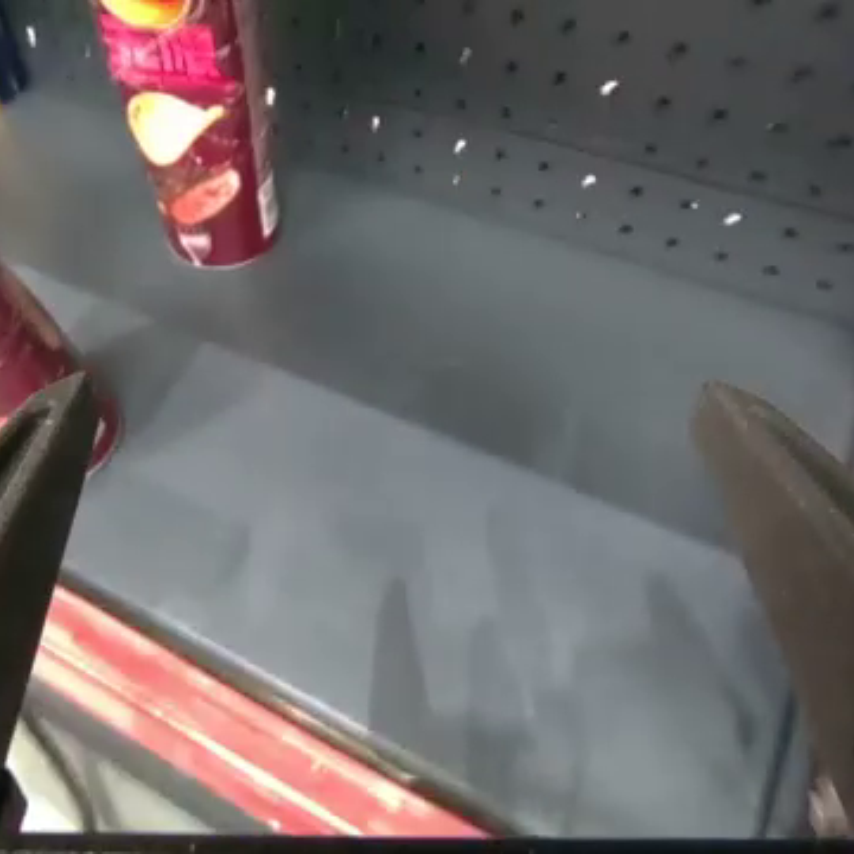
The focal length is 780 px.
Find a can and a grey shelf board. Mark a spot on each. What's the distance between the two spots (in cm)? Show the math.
Can: at (183, 43), depth: about 34.4 cm
Grey shelf board: at (399, 501), depth: about 36.3 cm
Difference across the image: about 22.6 cm
Depth difference = 36.3 - 34.4 = 1.9 cm
Straight-line distance = sqrt(difference across the image^2 + depth difference^2) = sqrt(22.6^2 + 1.9^2) = 22.7 cm
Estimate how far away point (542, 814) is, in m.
0.28
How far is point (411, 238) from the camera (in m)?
0.47
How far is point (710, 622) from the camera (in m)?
0.32
